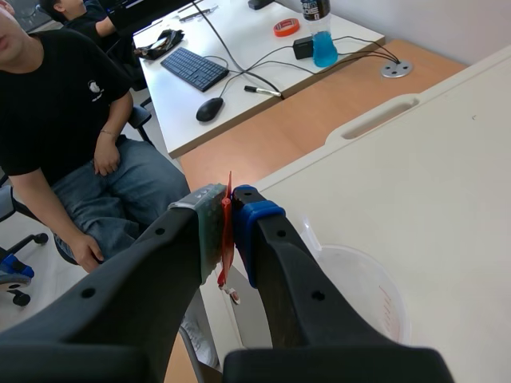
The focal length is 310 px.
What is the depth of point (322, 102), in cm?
78.7
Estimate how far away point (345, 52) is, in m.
0.88
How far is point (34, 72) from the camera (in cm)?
90.9
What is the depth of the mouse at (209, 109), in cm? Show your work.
Actual span ≈ 9.7 cm
Opposite edges: (198, 121), (221, 98)
Span in pixels = sqrt((221 - 198)^2 + (121 - 98)^2) = 33 px
Distance from the camera = focal length * actual span / span in pixels = 310 * 9.7 / 33 = 91.1 cm
